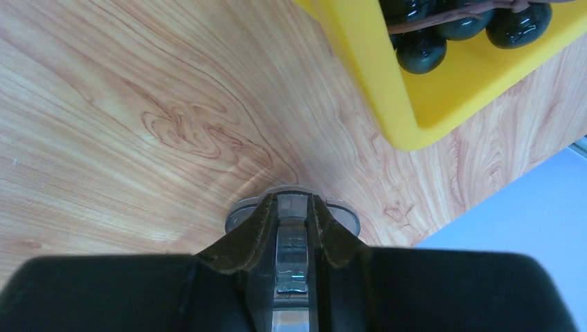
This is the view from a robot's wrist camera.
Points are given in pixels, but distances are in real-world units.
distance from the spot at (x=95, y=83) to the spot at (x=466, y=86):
14.1 centimeters
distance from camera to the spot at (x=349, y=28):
6.8 centimeters
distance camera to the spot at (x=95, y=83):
11.2 centimeters
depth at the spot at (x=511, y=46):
10.3 centimeters
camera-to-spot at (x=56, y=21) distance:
9.4 centimeters
